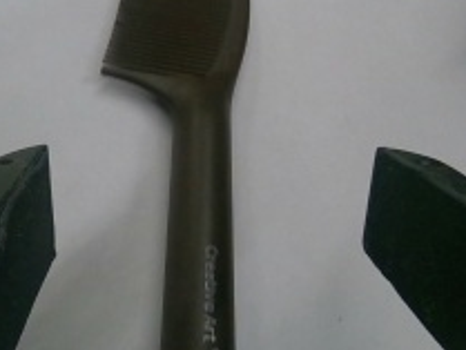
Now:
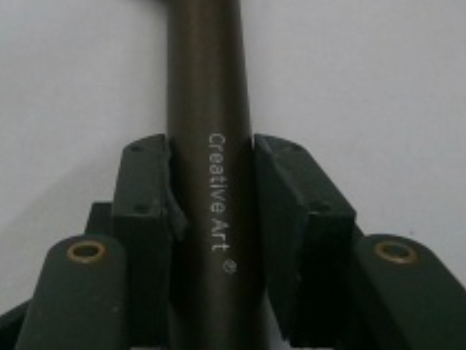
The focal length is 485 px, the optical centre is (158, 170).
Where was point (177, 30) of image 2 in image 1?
[186, 151]
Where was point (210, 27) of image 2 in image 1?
[213, 152]
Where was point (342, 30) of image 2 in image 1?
[306, 151]
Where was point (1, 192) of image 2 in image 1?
hidden
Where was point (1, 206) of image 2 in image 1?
hidden
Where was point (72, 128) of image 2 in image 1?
[94, 224]
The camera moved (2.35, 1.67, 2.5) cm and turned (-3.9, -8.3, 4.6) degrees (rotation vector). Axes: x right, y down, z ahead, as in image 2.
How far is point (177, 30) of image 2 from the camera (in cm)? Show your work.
Same point in image 1: (186, 151)
Lens distortion: small
Without the rotation = (186, 151) rotated by (3.9, 8.3, -4.6) degrees = (255, 112)
Disparity in y = 112 − 30 = 82 px
Pixels from centre = 112 − 170 = -58 px
Depth = (focal length × move down − pixels from centre × move ahead) / disparity = (485 × 1.67 − (-58) × 2.5) / 82 = (809.95 − (-145)) / 82 = 954.95 / 82 = 11.6 cm
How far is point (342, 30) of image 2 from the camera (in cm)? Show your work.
Same point in image 1: (306, 151)
Lens distortion: small
Without the rotation = (306, 151) rotated by (3.9, 8.3, -4.6) degrees = (385, 100)
Disparity in y = 100 − 30 = 70 px
Pixels from centre = 100 − 170 = -70 px
Depth = (focal length × move down − pixels from centre × move ahead) / disparity = (485 × 1.67 − (-70) × 2.5) / 70 = (809.95 − (-175)) / 70 = 984.95 / 70 = 14.1 cm
